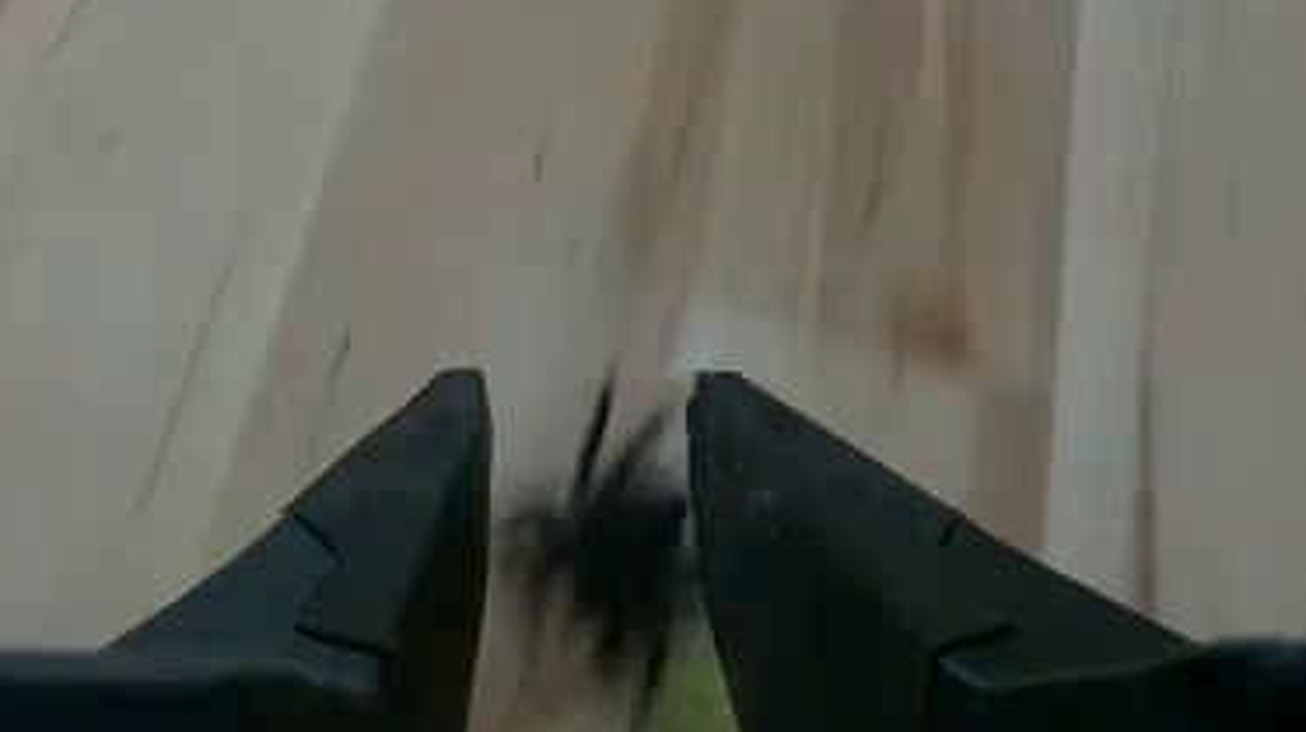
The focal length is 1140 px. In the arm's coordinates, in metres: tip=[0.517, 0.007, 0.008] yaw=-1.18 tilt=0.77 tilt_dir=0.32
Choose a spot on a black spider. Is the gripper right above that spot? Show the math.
Black spider: at (596, 544)
Going straight down, the gripper lands at: (581, 467)
Offset right in the picture ~ 0.002 m
Offset up in the picture ~ -0.008 m
Picture right, in the arm's axes = (cos(yaw), sin(yaw)) = (cos(-1.18), sin(-1.18)) = (0.381, -0.925)
Picture up, in the arm's axes = (-sin(yaw), cos(yaw)) = (0.925, 0.381)
Move = offset right * picture right + offset up * picture up = 0.002 * (0.381, -0.925) + (-0.008) * (0.925, 0.381) = (-0.007, -0.005) m
Target = tip + move = (0.517, 0.007) + (-0.007, -0.005) = (0.510, 0.002) m
Distance to move = sqrt((-0.007)**2 + (-0.005)**2) = 0.009 m
Lined up (within 0.02 m)? 0.009 < 0.02, so yes
